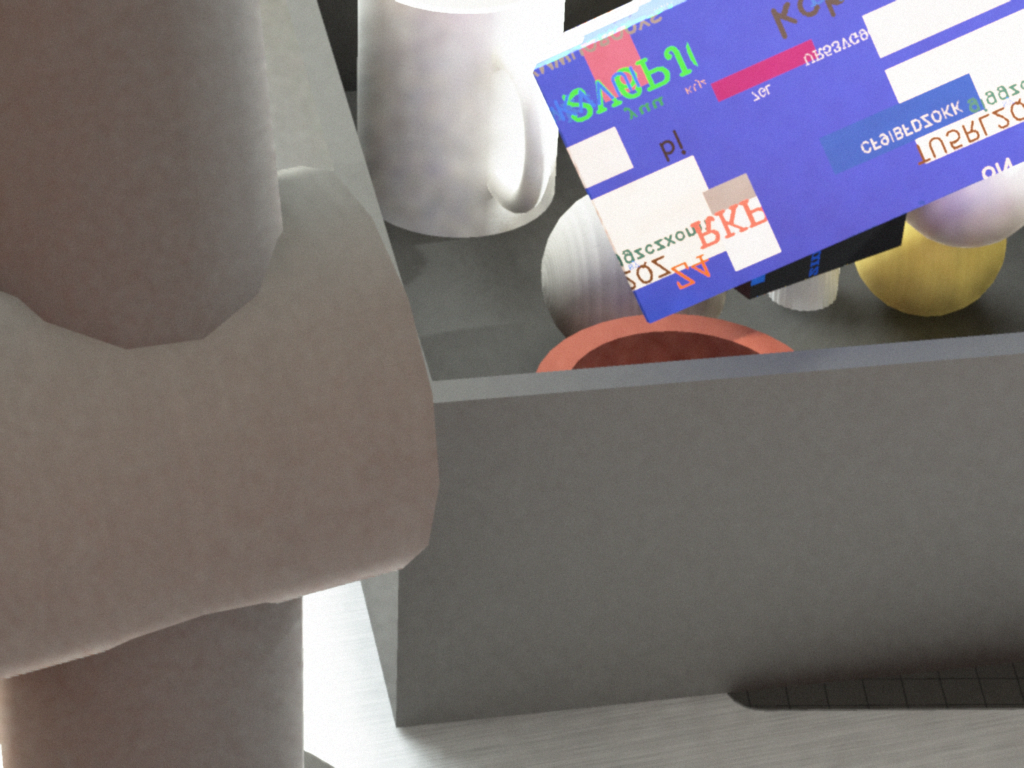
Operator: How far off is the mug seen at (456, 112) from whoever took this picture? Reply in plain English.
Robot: Maybe 105.6 cm.
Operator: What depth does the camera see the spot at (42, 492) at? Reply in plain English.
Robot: Around 61.0 cm.
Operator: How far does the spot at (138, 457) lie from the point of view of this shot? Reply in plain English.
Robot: That's 61.9 cm.
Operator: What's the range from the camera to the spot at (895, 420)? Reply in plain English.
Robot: 83.0 cm, roughly.
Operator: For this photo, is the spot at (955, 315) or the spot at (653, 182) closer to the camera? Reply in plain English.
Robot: The closer one is the spot at (653, 182).
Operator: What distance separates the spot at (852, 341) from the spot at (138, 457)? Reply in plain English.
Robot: Straight line: 46.8 cm.
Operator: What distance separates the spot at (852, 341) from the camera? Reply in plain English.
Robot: Roughly 103.8 cm.
